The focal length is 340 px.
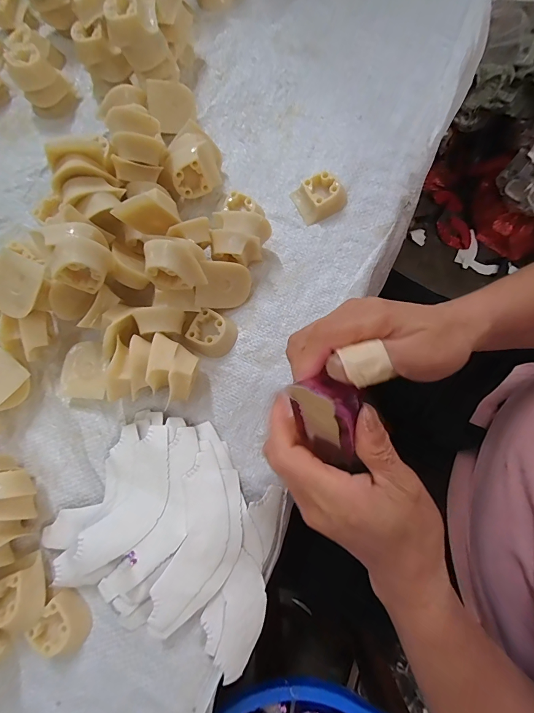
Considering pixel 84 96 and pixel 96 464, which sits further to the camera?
pixel 84 96

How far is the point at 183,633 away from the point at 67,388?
0.204m

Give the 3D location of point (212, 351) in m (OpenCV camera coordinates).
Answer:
(-0.046, -0.004, 0.287)

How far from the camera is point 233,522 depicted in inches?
9.94

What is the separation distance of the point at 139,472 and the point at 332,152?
0.334 m

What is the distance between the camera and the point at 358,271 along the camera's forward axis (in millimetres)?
300

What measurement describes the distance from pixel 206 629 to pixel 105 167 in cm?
36.2

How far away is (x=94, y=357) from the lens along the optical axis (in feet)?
0.928

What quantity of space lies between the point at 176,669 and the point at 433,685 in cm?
17.0

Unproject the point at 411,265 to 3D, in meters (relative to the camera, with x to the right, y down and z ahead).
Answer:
(0.449, -0.283, 1.059)

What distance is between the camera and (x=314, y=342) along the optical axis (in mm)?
191

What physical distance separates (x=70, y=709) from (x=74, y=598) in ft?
0.227

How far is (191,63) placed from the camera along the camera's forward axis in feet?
1.193

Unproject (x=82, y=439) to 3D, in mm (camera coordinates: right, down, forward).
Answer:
(-151, 68, 280)

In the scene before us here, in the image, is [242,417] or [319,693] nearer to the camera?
[242,417]

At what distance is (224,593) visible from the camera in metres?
0.250

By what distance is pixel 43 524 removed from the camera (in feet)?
0.886

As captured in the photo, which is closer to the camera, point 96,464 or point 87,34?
point 96,464

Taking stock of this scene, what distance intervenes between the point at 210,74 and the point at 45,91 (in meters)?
0.163

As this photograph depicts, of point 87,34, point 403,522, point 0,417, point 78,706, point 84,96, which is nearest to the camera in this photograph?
point 403,522

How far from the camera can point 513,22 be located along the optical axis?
74.7 centimetres

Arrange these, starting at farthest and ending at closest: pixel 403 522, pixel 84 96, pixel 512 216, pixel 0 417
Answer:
pixel 512 216, pixel 84 96, pixel 0 417, pixel 403 522

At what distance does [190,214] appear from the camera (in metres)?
0.325
